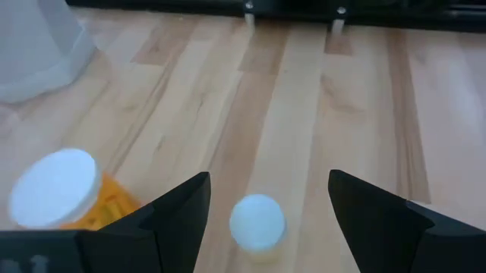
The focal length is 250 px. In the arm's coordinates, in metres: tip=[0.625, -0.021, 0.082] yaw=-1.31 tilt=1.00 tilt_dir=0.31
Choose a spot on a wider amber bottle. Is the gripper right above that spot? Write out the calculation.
Wider amber bottle: pixel (57, 191)
Spot straight below the gripper: (267, 197)
Gap right in the picture ≈ -0.113 m
Gap up in the picture ≈ 0.005 m
Picture right, in the arm's axes = (cos(yaw), sin(yaw)) = (cos(-1.31), sin(-1.31)) = (0.258, -0.966)
Picture up, in the arm's axes = (-sin(yaw), cos(yaw)) = (0.966, 0.258)
Move = gap right × picture right + gap up × picture up = -0.113 × (0.258, -0.966) + 0.005 × (0.966, 0.258) = (-0.024, 0.110) m
Target = tip + move = (0.625, -0.021) + (-0.024, 0.110) = (0.601, 0.089) m
Length of the move = √((-0.024)² + 0.110²) = 0.113 m
Lined up (within 0.02 m)? 0.113 ≥ 0.02, so no
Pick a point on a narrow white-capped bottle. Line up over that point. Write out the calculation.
Narrow white-capped bottle: pixel (257, 221)
Spot straight below the gripper: (267, 197)
Gap right in the picture ≈ -0.005 m
Gap up in the picture ≈ -0.012 m
Picture right, in the arm's axes = (cos(yaw), sin(yaw)) = (cos(-1.31), sin(-1.31)) = (0.258, -0.966)
Picture up, in the arm's axes = (-sin(yaw), cos(yaw)) = (0.966, 0.258)
Move = gap right × picture right + gap up × picture up = -0.005 × (0.258, -0.966) + (-0.012) × (0.966, 0.258) = (-0.013, 0.002) m
Target = tip + move = (0.625, -0.021) + (-0.013, 0.002) = (0.612, -0.019) m
Length of the move = √((-0.013)² + 0.002²) = 0.013 m
Lined up before moving (within 0.02 m)? 0.013 < 0.02, so yes
